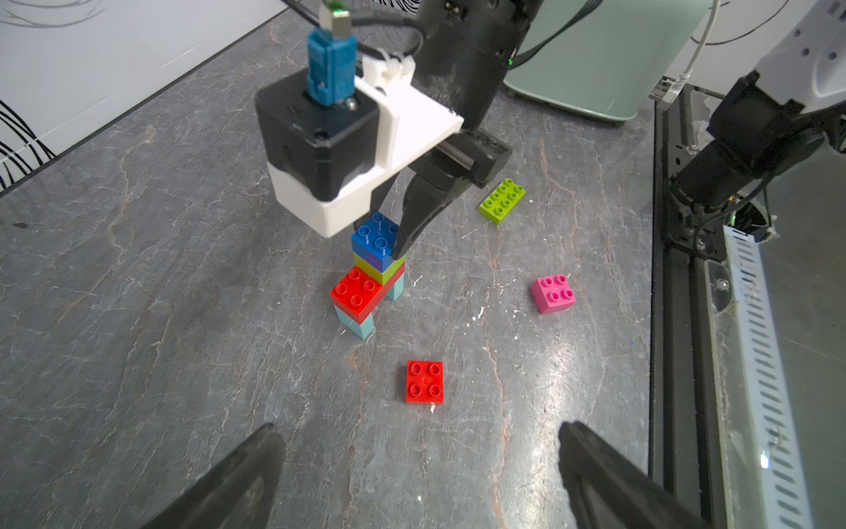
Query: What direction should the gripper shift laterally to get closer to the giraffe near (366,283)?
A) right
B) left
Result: B
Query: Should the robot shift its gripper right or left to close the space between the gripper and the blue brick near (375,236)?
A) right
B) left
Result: B
